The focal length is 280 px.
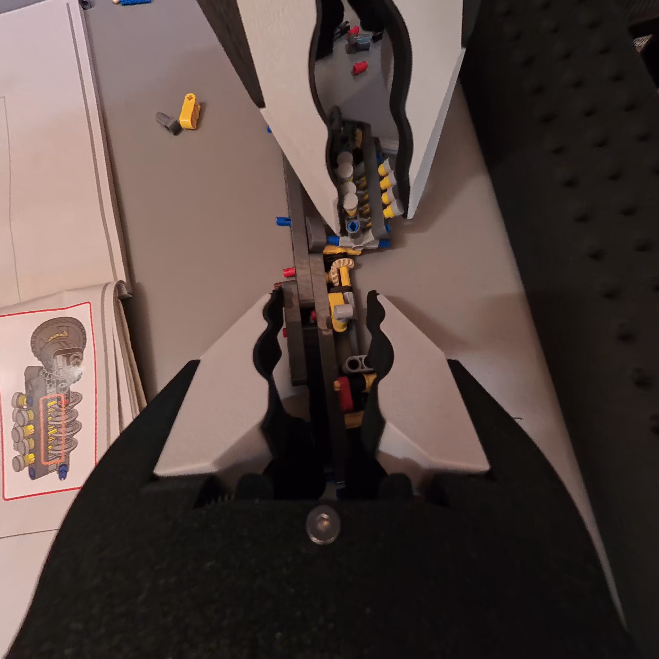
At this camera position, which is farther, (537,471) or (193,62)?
(193,62)

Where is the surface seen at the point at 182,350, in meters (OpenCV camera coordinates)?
(-0.087, 0.012, 0.163)

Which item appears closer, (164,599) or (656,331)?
(164,599)

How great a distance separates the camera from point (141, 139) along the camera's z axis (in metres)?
0.20

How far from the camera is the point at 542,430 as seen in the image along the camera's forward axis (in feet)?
0.48

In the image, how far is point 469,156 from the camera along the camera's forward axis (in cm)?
18.3

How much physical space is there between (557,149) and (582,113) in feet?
0.10

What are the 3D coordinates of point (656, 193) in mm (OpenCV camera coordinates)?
(173, -72, 150)

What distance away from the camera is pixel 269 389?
8.1cm

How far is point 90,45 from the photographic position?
0.22 meters

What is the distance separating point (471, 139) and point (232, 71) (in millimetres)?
180

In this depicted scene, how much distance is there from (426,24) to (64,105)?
256 millimetres

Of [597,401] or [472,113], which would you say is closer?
[597,401]

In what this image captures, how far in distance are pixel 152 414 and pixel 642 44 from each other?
531 mm

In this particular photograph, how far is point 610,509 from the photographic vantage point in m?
0.13

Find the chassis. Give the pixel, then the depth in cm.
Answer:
(312, 321), 15.2 cm

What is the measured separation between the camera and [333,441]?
0.427 ft

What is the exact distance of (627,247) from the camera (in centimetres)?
14.4
